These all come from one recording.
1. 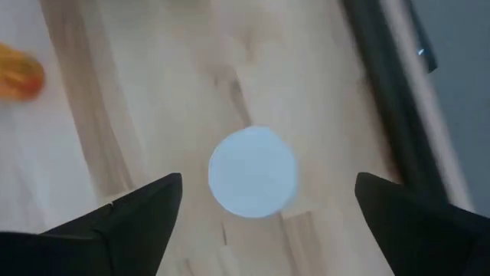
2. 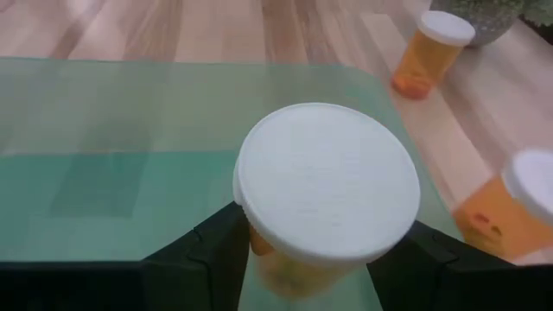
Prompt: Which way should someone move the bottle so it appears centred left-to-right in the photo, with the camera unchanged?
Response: Left.

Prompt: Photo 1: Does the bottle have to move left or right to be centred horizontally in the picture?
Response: Right.

